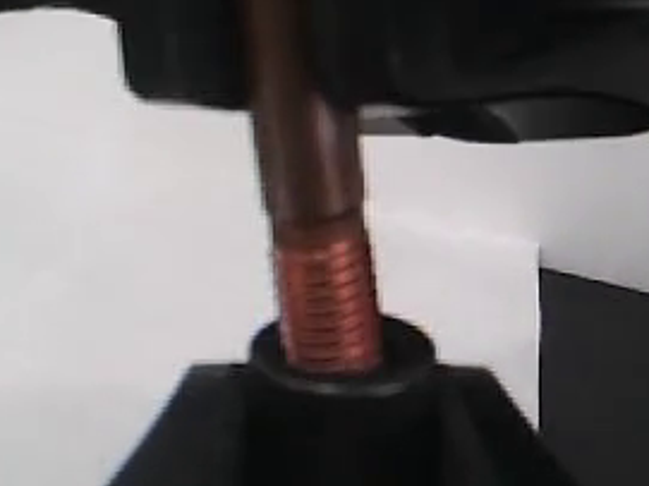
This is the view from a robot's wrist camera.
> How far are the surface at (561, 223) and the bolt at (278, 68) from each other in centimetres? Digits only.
65.5
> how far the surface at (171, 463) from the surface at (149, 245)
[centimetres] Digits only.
58.8
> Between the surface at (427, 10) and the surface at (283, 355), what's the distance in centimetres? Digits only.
3.9
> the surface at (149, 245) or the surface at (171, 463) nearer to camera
surface at (171, 463)
